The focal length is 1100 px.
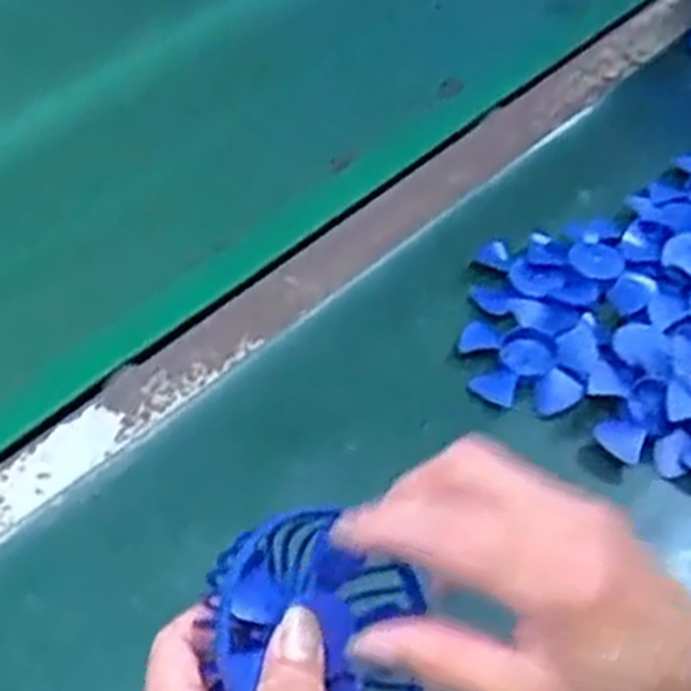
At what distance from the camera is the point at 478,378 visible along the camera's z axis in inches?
23.73

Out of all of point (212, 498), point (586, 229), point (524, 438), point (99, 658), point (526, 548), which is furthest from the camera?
point (586, 229)

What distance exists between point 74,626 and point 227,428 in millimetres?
124

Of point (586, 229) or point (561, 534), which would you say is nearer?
point (561, 534)

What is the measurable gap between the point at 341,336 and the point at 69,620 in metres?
0.21

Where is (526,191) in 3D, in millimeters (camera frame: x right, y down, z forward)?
(108, -92, 696)

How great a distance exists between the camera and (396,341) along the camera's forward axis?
0.61 meters

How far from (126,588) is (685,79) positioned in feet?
1.67

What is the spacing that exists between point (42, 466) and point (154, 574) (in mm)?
88

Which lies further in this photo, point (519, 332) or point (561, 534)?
point (519, 332)

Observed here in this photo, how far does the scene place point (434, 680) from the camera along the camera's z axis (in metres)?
0.36

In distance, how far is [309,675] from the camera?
36.3cm

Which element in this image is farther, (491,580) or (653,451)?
(653,451)

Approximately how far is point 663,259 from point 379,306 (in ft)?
0.54

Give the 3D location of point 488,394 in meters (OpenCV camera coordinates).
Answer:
(0.074, 0.027, 0.594)

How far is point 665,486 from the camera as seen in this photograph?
0.57 m

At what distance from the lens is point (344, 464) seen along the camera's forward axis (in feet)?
1.83

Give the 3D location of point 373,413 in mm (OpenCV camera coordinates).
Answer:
(14, 36, 578)

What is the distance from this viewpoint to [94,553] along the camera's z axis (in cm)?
50.2

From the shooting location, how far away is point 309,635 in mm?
369

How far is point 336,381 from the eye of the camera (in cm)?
57.9

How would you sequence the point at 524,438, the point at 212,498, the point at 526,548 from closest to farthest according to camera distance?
1. the point at 526,548
2. the point at 212,498
3. the point at 524,438

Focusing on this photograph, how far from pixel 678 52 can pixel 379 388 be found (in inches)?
13.61
